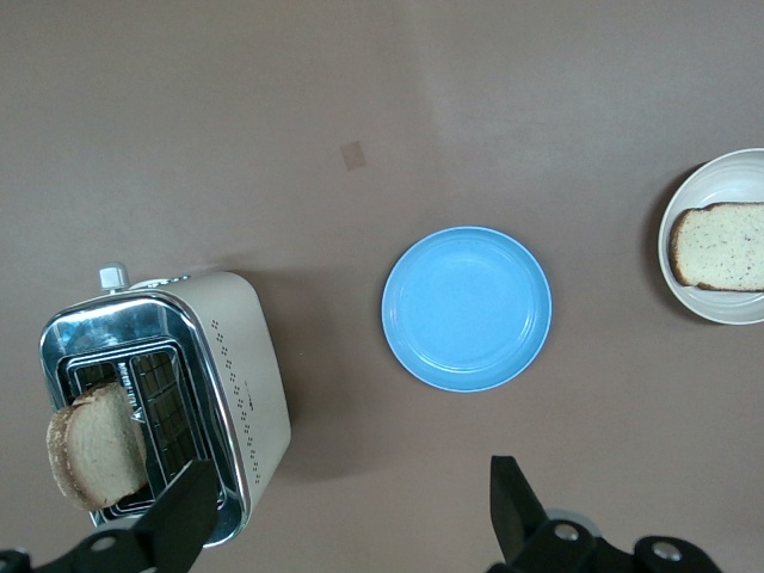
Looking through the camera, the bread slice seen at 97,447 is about 39cm away.
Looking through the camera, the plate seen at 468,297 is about 55cm away.
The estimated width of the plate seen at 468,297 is 20cm.
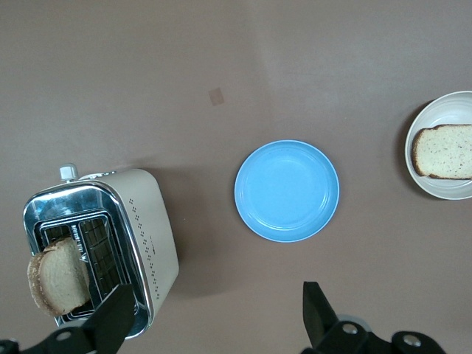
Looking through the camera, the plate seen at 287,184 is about 55cm away.
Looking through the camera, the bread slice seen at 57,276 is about 39cm away.
